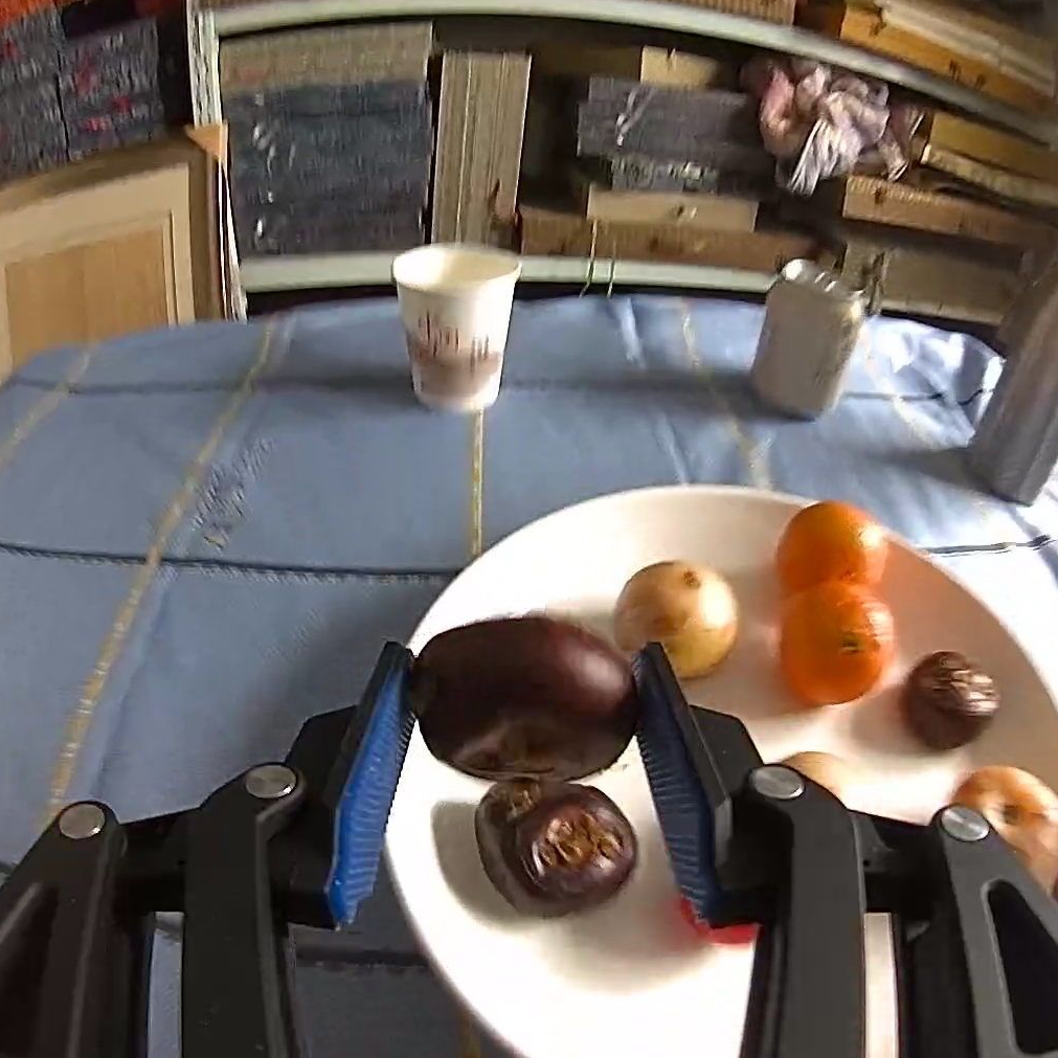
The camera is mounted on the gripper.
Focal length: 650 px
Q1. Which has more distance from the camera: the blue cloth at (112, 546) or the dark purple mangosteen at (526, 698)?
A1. The blue cloth

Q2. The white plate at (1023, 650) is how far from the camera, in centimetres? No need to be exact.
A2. 21 cm

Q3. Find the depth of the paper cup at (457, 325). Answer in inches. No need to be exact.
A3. 14 in

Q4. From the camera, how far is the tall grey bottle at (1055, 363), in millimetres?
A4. 292 mm

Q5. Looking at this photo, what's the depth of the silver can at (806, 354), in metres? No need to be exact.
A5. 0.37 m

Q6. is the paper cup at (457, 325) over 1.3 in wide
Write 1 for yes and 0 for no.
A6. 1

